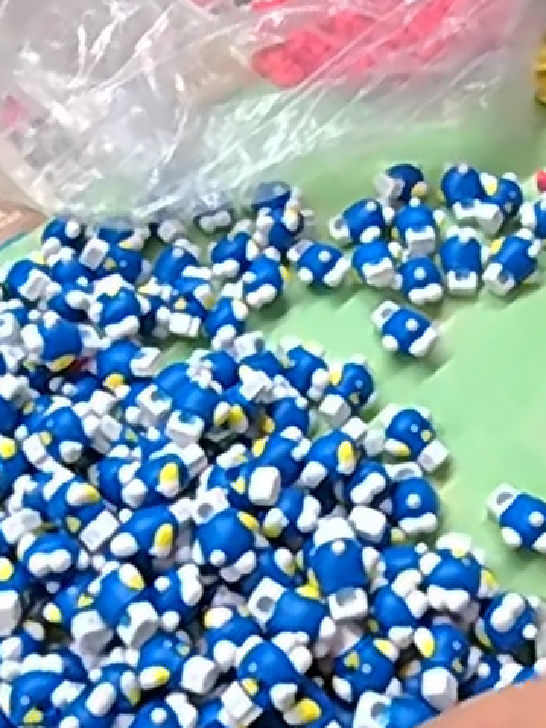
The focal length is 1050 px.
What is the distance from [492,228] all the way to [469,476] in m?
0.09

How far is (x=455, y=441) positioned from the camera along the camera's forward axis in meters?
0.31

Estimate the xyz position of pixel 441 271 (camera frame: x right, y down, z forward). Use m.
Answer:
(0.054, -0.030, 0.331)

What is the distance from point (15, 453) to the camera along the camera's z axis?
11.62 inches

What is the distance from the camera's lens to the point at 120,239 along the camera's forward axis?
0.34 metres

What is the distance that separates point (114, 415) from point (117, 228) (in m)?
0.07

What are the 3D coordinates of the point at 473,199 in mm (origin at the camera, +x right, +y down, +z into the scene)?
(67, -55, 341)

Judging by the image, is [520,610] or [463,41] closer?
[520,610]

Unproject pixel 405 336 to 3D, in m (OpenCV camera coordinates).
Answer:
(0.040, -0.009, 0.316)

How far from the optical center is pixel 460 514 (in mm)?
296

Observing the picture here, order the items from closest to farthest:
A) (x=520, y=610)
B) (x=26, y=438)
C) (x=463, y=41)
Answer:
(x=520, y=610), (x=26, y=438), (x=463, y=41)

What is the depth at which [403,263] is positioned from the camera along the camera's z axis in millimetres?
332

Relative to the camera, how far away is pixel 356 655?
25.9 centimetres

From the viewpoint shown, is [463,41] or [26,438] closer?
[26,438]

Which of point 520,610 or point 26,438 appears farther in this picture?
point 26,438

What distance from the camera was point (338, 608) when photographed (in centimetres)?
25.8

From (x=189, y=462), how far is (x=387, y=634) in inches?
2.60

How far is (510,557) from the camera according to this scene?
0.29 m

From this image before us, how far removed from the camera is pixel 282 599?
261 mm

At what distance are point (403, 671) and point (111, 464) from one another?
0.303ft

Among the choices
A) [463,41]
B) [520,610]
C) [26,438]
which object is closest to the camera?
[520,610]

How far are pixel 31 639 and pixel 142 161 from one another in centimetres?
14.4

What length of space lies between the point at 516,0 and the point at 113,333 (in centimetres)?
17.2
